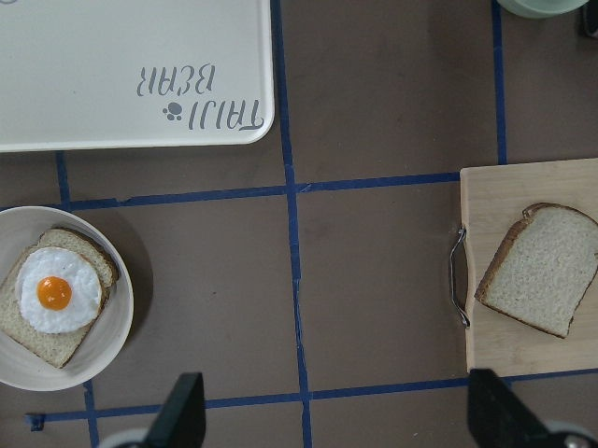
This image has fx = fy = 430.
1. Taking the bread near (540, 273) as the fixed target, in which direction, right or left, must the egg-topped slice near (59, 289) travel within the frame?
right
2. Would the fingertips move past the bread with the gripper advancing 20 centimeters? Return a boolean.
false
